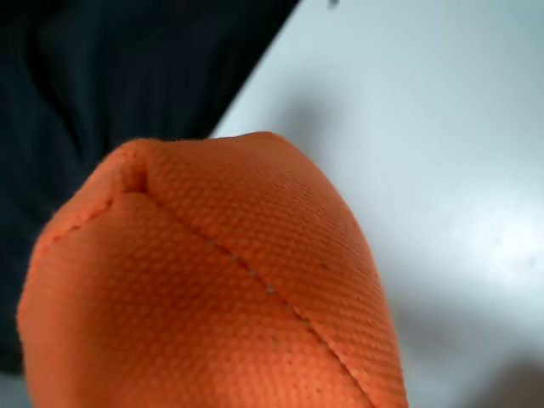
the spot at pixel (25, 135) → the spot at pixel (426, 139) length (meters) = 0.419
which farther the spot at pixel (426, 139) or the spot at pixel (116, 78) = spot at pixel (116, 78)
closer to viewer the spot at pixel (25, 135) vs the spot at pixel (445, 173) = spot at pixel (445, 173)
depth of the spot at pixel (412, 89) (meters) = 0.195
